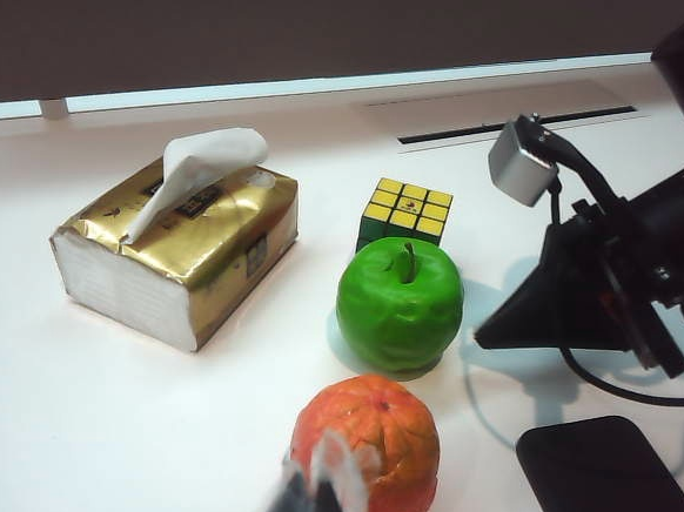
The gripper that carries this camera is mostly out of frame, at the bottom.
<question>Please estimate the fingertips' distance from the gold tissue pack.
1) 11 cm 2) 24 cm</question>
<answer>2</answer>
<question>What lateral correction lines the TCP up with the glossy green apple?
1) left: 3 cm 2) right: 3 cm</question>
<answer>2</answer>
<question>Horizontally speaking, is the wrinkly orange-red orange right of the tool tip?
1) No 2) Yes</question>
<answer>2</answer>
